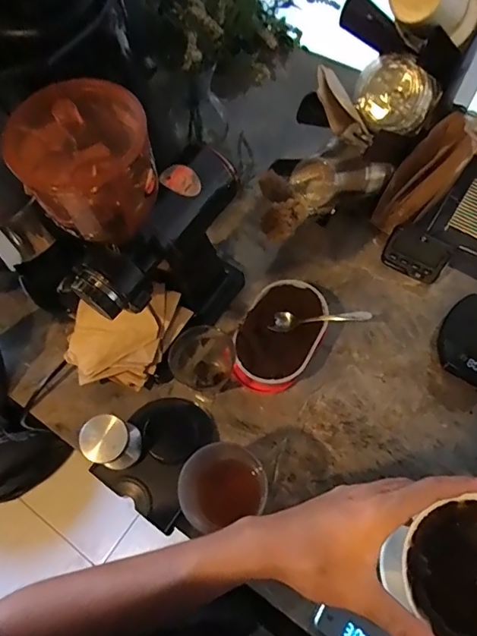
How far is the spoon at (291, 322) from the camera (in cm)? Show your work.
Edges: (273, 319), (372, 319)
Actual span across the line of sight: about 13.0 cm
Span in pixels = 372 - 273 = 99 px
Focal length: about 460 px
Depth = focal length * actual span / span in pixels = 460 * 13.0 / 99 = 60.4 cm
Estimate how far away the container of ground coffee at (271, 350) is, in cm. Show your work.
Edges: (308, 283), (249, 388)
Actual span across the line of sight: about 16.3 cm
Span in pixels = sqrt((308 - 249)^2 + (388 - 283)^2) = 120 px
Depth = focal length * actual span / span in pixels = 460 * 16.3 / 120 = 62.5 cm
